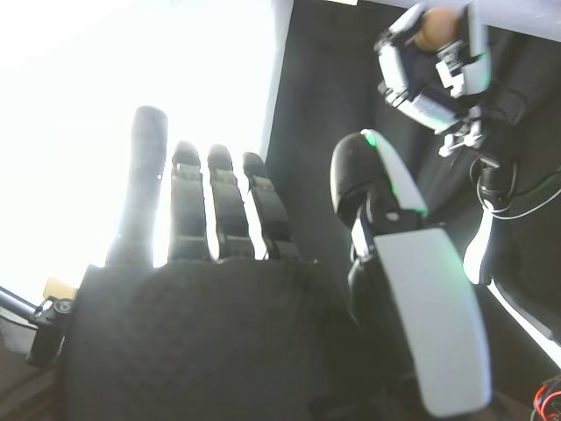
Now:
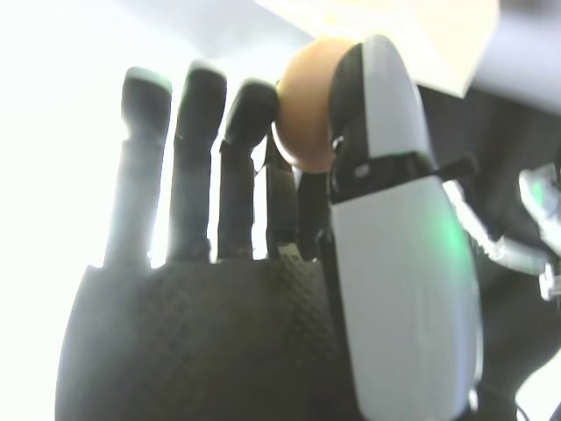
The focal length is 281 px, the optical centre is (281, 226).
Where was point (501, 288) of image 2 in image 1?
[459, 199]
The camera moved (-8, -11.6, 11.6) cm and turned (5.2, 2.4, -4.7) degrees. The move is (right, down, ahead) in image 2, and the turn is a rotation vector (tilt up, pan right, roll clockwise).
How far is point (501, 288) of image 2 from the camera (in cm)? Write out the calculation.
Same point in image 1: (459, 199)
Lens distortion: too large to triangulate
Depth by eye ≈ 65.9 cm
